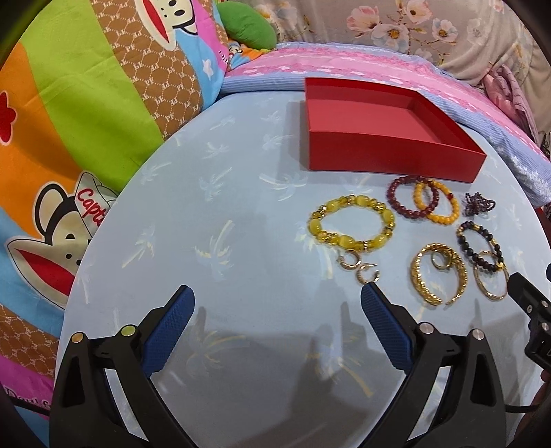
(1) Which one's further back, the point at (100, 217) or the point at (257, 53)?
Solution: point at (257, 53)
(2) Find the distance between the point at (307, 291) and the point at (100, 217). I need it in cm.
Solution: 28.1
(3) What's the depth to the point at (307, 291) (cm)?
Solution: 14.6
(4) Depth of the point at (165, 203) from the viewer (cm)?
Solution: 21.5
